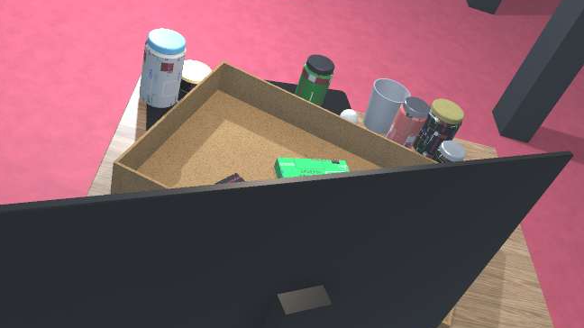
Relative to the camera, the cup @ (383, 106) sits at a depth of 1.3 metres.
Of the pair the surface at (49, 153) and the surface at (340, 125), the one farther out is the surface at (49, 153).
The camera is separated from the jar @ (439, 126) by 1.3 metres.
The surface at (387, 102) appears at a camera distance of 1.3 metres.
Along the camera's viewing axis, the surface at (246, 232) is 0.5 metres out.
